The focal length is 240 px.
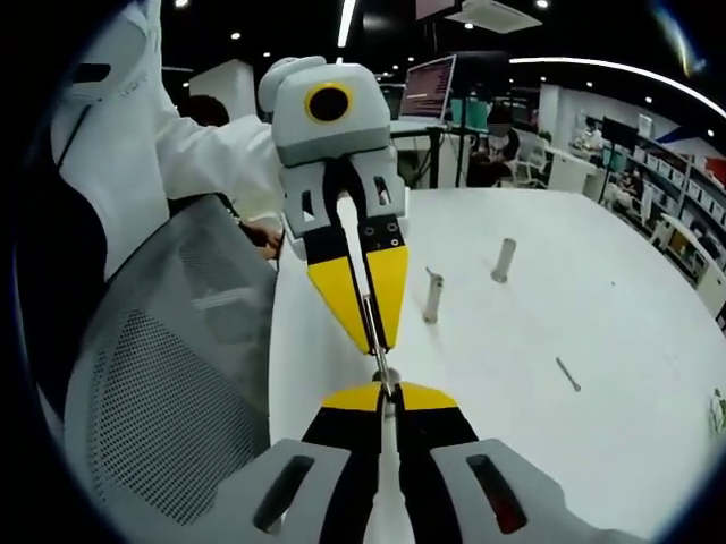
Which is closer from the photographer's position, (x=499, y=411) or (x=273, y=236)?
(x=499, y=411)

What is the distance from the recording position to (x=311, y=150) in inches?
5.29

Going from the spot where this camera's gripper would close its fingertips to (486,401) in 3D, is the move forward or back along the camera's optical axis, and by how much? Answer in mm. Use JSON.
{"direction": "forward", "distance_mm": 65}

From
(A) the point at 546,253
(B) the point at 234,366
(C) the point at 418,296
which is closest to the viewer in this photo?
(B) the point at 234,366

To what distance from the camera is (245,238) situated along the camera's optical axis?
318 mm

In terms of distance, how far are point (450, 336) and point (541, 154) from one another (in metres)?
3.685

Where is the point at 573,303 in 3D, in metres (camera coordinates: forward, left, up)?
(0.277, -0.298, -0.040)

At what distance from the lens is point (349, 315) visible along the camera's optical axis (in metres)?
0.114

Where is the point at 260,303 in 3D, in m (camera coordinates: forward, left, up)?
(0.314, 0.170, -0.038)

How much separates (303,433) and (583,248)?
61.5cm

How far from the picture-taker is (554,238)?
427 mm

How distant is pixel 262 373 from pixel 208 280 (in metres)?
0.135

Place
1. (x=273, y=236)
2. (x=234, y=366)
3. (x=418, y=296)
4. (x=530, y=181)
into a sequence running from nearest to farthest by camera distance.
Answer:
1. (x=234, y=366)
2. (x=418, y=296)
3. (x=273, y=236)
4. (x=530, y=181)

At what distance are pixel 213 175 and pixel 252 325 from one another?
0.200 metres

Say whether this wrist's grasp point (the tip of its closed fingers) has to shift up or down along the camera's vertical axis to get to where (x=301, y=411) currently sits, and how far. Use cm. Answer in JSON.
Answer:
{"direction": "down", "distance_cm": 6.4}

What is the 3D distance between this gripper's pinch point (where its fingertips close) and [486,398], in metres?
0.132

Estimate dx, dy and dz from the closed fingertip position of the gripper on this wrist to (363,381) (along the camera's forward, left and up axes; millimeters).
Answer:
(92, 19, -40)

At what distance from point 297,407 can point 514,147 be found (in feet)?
8.577

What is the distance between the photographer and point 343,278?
118 millimetres

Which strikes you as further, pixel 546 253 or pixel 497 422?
pixel 546 253

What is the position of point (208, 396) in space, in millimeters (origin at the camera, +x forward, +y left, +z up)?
(166, 164, -115)

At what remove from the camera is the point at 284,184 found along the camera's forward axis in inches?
5.46

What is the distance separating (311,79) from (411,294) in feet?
0.870

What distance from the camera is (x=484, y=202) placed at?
566mm

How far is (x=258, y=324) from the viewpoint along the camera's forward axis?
29.5 cm

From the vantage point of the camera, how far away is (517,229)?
0.452 m

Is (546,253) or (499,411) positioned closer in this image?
(499,411)
